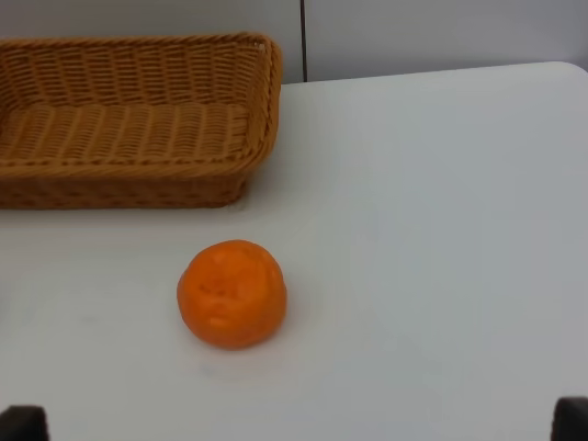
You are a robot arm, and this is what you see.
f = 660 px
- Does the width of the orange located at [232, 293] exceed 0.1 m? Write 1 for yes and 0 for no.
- 0
